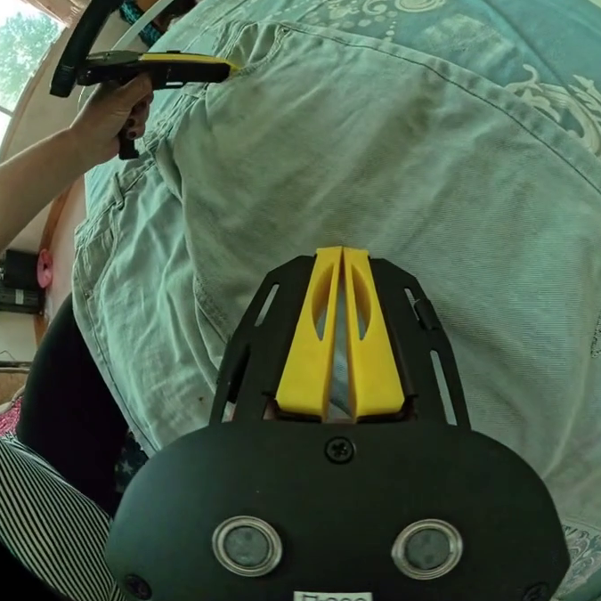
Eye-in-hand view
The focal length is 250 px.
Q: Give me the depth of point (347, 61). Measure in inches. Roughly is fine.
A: ~7 inches
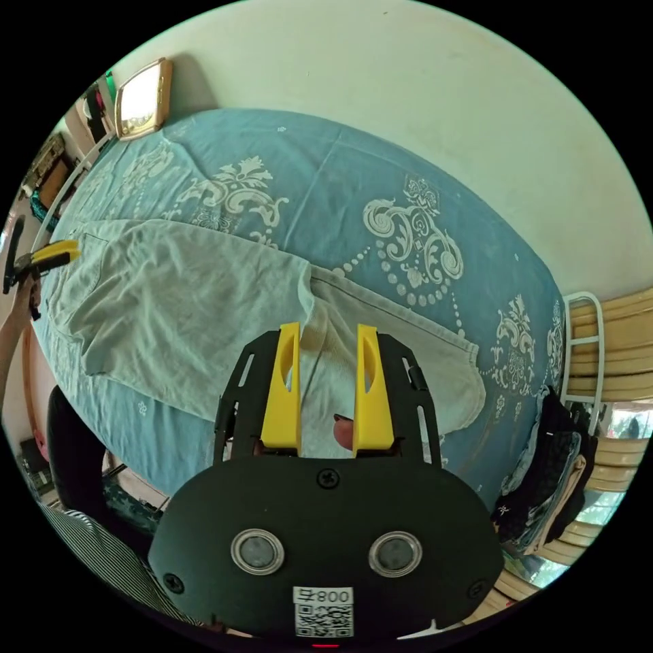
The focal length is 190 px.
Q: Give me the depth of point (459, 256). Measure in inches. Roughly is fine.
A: ~15 inches
